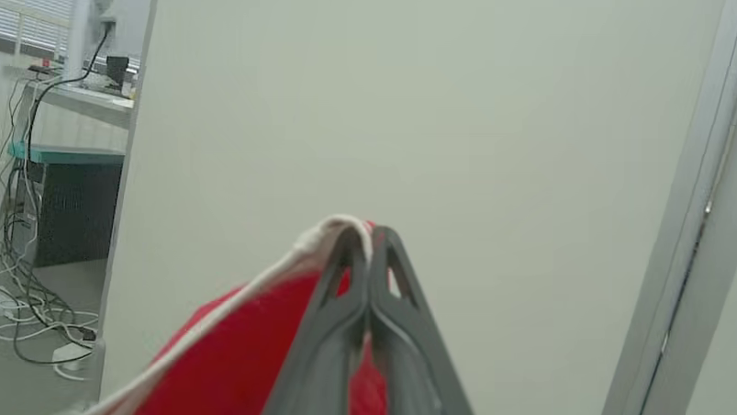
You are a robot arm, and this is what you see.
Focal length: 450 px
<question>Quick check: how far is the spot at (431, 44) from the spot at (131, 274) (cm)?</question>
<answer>76.0 centimetres</answer>
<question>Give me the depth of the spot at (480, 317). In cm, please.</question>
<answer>54.9 centimetres</answer>
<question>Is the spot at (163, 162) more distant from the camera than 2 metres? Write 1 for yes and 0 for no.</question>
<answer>0</answer>
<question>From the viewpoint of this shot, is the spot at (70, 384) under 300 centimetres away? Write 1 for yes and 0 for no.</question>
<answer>1</answer>
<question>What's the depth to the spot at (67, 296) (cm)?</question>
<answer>179.2 centimetres</answer>
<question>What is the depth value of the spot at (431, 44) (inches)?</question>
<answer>24.0 inches</answer>
